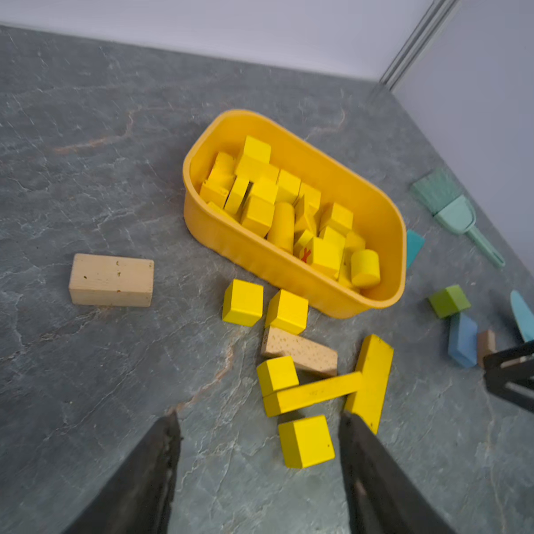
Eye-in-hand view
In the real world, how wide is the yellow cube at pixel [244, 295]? It's about 0.035 metres across.
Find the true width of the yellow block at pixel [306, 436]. It measures about 0.040 metres.
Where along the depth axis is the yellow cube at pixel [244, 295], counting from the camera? Somewhere near 0.273 metres.
